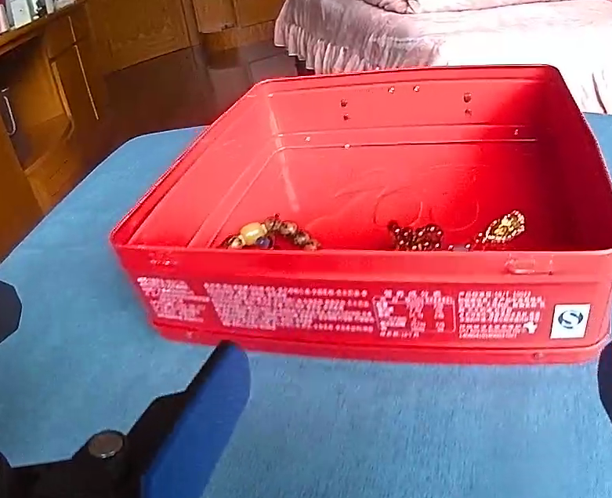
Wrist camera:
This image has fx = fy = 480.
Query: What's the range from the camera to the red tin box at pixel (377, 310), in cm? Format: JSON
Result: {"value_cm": 20.5}
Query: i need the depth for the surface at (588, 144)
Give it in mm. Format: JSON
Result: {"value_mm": 222}
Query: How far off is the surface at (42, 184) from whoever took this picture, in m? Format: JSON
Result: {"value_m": 1.438}
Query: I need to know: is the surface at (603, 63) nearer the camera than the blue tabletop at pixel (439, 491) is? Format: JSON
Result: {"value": false}
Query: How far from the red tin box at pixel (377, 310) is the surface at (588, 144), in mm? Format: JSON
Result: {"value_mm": 146}
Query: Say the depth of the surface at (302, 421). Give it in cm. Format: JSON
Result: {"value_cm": 21.1}
